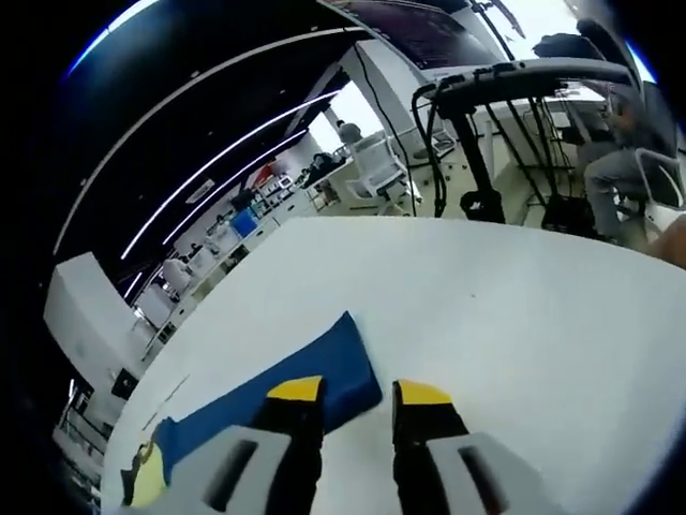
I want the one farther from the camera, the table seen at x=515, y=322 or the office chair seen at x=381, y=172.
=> The office chair.
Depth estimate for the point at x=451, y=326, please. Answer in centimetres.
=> About 12.9 cm.
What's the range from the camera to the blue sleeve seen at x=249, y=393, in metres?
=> About 0.178 m.
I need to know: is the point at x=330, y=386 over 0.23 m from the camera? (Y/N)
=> N.
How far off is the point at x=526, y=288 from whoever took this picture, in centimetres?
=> About 11.3 cm.
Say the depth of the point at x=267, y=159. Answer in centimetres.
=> About 521.7 cm.
